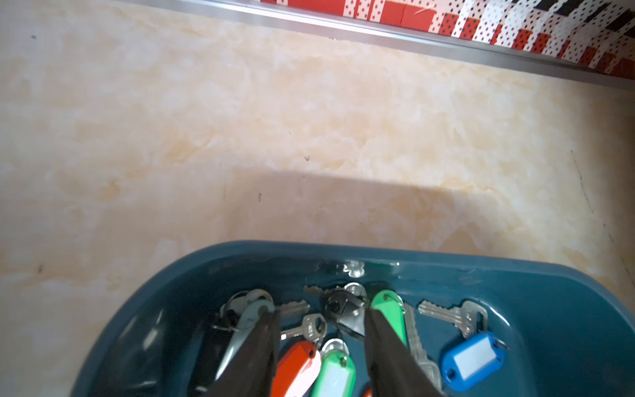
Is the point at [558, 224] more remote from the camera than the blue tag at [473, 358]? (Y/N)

Y

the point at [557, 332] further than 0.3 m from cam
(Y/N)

N

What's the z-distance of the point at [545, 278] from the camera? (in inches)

4.6 in

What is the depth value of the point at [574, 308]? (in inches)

4.9 in

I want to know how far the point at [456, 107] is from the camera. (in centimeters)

22.8 cm

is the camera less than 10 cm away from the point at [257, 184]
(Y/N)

N

